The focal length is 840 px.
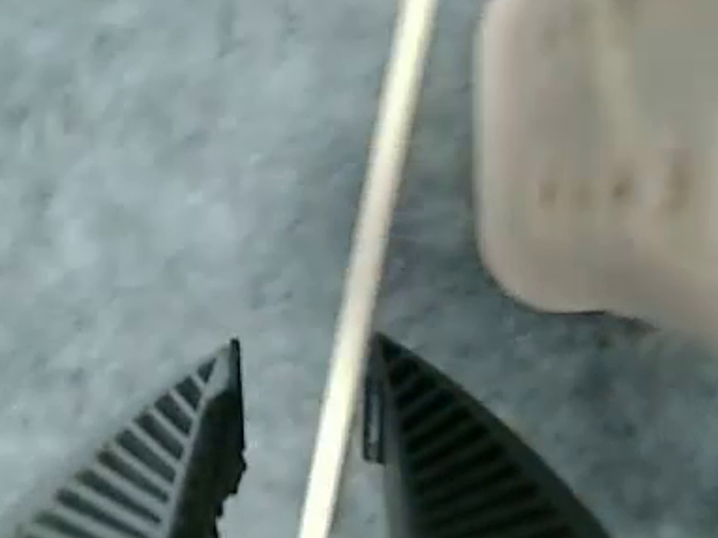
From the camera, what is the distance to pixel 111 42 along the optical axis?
17.2cm

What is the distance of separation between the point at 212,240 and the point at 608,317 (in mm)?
86

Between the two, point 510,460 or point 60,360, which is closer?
point 510,460

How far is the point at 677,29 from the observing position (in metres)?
0.103

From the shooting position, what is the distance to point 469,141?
7.08 inches

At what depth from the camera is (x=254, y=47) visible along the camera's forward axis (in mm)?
175

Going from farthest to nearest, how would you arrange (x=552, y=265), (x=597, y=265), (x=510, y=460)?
(x=552, y=265) → (x=597, y=265) → (x=510, y=460)

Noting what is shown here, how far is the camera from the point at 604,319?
18.4 centimetres

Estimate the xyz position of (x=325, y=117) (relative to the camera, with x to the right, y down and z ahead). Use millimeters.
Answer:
(-7, -32, 177)

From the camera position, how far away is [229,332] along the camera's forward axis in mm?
176

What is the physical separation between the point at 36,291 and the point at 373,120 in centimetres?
7.8

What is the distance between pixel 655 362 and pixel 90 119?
0.130m

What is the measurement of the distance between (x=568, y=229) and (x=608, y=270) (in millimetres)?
15

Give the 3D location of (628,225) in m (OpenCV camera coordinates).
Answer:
(0.037, -0.006, 0.117)

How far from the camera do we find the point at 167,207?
174mm

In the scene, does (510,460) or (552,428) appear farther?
(552,428)

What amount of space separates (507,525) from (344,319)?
9.0 centimetres

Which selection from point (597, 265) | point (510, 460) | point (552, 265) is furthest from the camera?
point (552, 265)

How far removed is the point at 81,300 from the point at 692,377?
5.17 inches

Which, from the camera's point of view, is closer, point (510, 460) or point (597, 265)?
point (510, 460)

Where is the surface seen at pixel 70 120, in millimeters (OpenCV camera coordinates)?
(-59, -30, 172)

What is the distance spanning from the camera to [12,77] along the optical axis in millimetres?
170

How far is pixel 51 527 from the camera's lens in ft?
0.291
